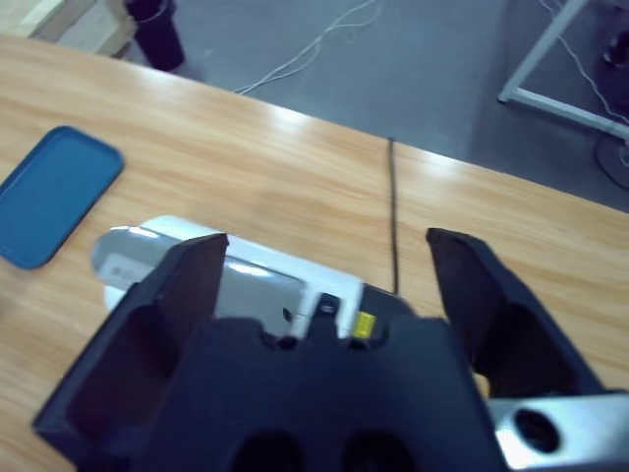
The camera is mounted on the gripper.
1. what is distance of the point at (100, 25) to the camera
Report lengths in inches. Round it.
approximately 42 inches
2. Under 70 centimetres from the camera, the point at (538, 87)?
nope
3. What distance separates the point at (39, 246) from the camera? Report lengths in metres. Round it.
approximately 0.46 metres
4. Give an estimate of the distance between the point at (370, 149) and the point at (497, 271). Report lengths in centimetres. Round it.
approximately 49 centimetres
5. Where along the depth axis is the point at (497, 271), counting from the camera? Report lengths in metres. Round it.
approximately 0.08 metres
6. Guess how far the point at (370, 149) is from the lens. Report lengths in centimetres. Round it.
approximately 53 centimetres
